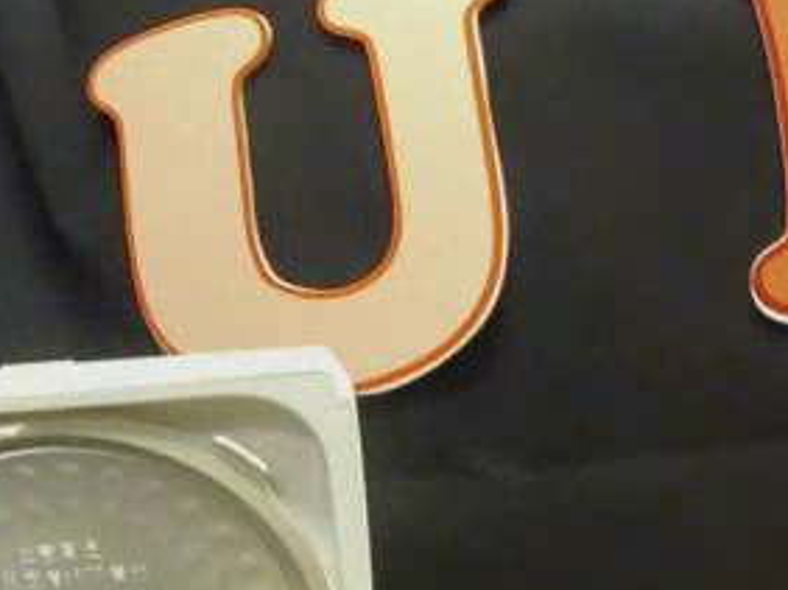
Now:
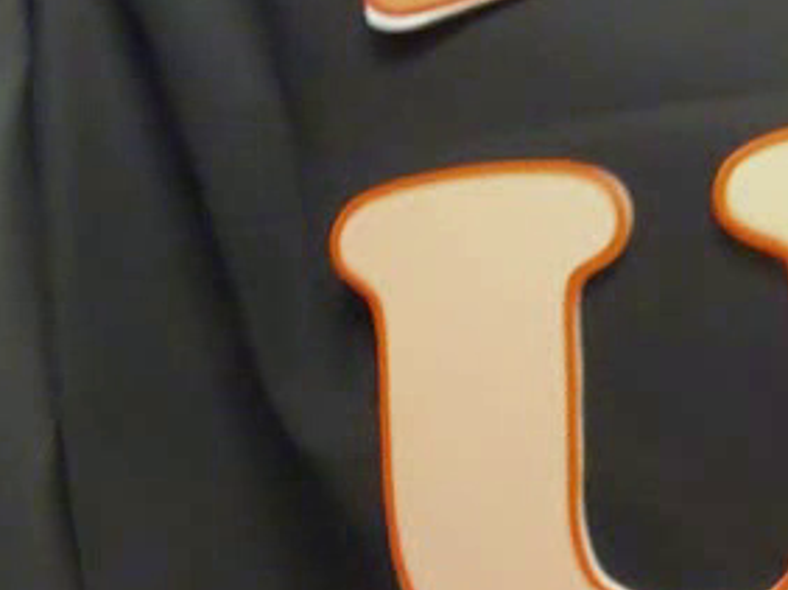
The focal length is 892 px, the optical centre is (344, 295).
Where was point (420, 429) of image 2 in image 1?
[149, 206]
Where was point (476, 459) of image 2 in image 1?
[186, 218]
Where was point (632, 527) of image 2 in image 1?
[288, 238]
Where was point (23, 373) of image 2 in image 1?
out of view
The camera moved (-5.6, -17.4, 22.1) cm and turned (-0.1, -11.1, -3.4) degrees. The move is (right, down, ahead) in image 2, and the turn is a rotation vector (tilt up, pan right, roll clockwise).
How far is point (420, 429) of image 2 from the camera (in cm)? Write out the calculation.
In image 1: (149, 206)
Lens distortion: too large to triangulate
Estimated depth ~ 49.9 cm
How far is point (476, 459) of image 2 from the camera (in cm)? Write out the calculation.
In image 1: (186, 218)
Lens distortion: too large to triangulate
Estimated depth ~ 47.5 cm
